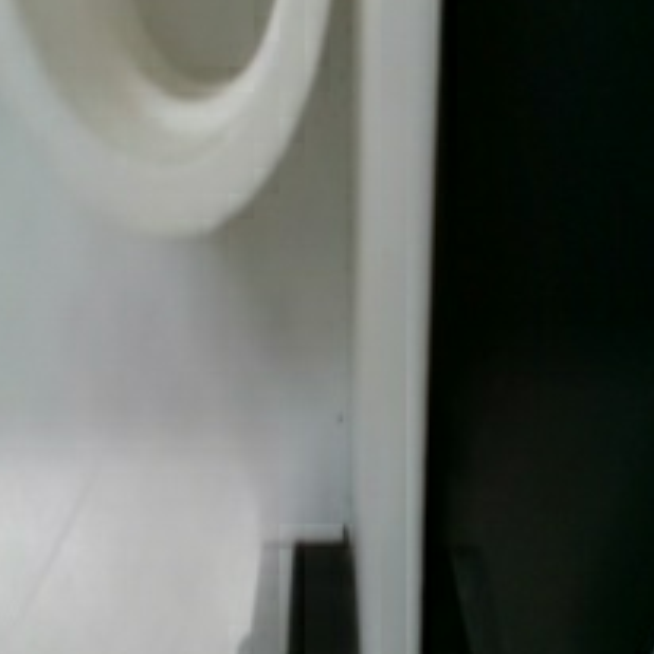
For the surface at x=195, y=531 versus the surface at x=534, y=166, the deeper object is the surface at x=195, y=531.
A straight line from the surface at x=617, y=446 to the surface at x=39, y=265 would be 10.9 cm long.
Seen from the camera, the surface at x=541, y=582 lies at a depth of 9.2 cm.
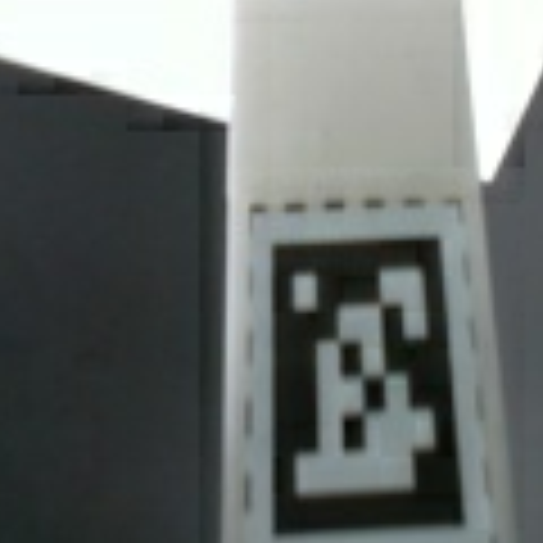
For the surface at x=15, y=205 versus the surface at x=201, y=477, the deeper object is the surface at x=201, y=477.
A straight line from the surface at x=210, y=242 to the surface at x=518, y=368 would be 11.4 cm long.
Seen from the camera, the surface at x=518, y=368 lies at a depth of 25.0 cm.
